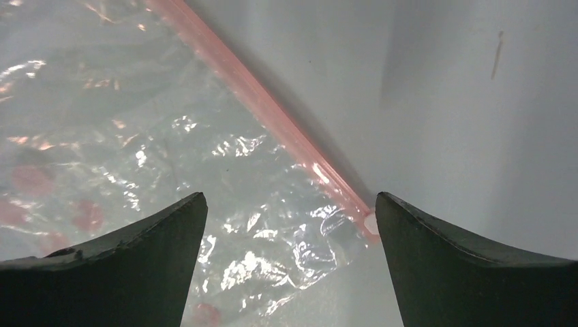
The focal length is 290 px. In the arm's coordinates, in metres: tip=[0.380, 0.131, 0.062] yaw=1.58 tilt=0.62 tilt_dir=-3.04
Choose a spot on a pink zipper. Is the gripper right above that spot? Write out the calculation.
Pink zipper: pixel (272, 116)
Going straight down, the gripper lands at: (295, 172)
Offset right in the image: about -0.015 m
Offset up in the image: about 0.037 m
Image right, in the arm's axes = (cos(yaw), sin(yaw)) = (cos(1.58), sin(1.58)) = (-0.009, 1.000)
Image up, in the arm's axes = (-sin(yaw), cos(yaw)) = (-1.000, -0.009)
Move = offset right * image right + offset up * image up = -0.015 * (-0.009, 1.000) + 0.037 * (-1.000, -0.009) = (-0.037, -0.015) m
New position = tip + move = (0.380, 0.131) + (-0.037, -0.015) = (0.343, 0.116) m
Length of the move = sqrt((-0.037)^2 + (-0.015)^2) = 0.040 m
Lined up (within 0.02 m)? 0.040 >= 0.02, so no
